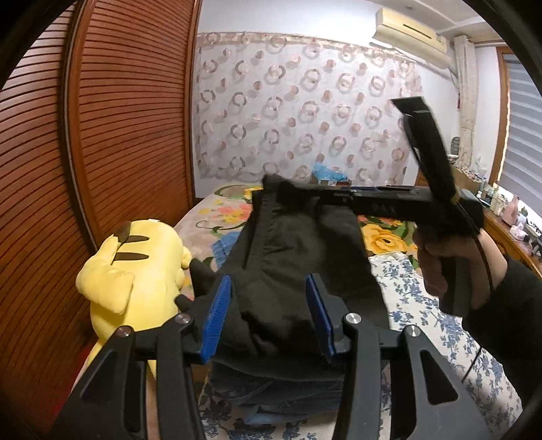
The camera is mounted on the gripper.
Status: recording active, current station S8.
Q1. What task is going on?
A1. Someone seems to be handling or folding dark clothes with hand-held grippers.

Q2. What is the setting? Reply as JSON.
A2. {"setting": "bedroom", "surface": "bed with patterned sheets"}

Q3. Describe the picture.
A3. A black garment lies on a pile of dark fabric on a bed, with a yellow plush toy to the left, slatted wooden doors beyond it, and a hand holding a black gripper on the right.

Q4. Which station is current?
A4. Station S8

Q5. What's the z-distance of the spot near column 291, row 243 from the camera, in cm? Format: JSON
A5. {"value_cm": 20.2}

